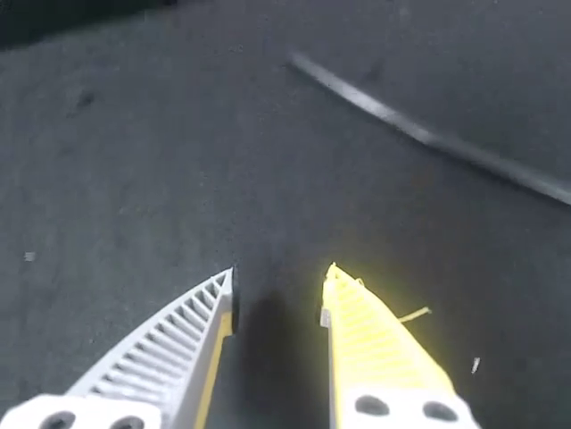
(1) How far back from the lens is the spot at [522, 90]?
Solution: About 14.7 cm
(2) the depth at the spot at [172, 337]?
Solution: About 9.5 cm
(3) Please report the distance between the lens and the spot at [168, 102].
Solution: About 16.7 cm
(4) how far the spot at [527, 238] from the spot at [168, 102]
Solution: About 14.1 cm
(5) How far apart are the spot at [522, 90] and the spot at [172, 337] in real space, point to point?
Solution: About 14.4 cm
